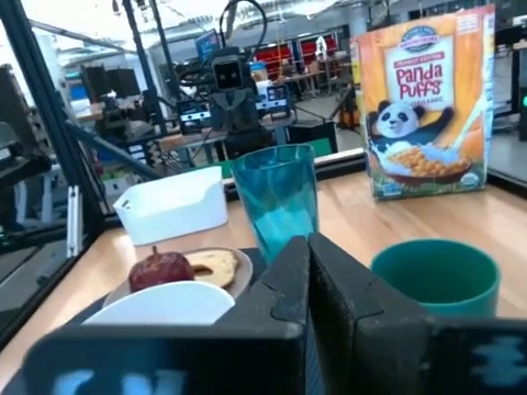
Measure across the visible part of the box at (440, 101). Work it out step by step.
Actual span: about 18.9 cm
Endpoints: (360, 110), (492, 96)
Span in the image = sqrt((492 - 360)^2 + (110 - 96)^2) = 133 px
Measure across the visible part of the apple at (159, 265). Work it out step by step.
Actual span: about 5.8 cm
Endpoints: (129, 272), (186, 260)
Span in the image = sqrt((186 - 129)^2 + (272 - 260)^2) = 58 px
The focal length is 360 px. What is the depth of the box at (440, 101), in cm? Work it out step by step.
Distance = focal length * actual span / span in the image = 360 * 18.9 / 133 = 51.2 cm
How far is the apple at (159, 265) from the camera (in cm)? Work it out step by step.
Distance = focal length * actual span / span in the image = 360 * 5.8 / 58 = 36.0 cm
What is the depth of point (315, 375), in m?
0.291
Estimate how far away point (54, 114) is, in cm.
68.8
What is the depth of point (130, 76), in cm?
498.9
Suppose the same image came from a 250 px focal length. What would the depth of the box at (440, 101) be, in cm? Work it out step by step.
Distance = focal length * actual span / span in the image = 250 * 18.9 / 133 = 35.5 cm
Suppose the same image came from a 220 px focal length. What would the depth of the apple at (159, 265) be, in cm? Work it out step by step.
Distance = focal length * actual span / span in the image = 220 * 5.8 / 58 = 22.0 cm
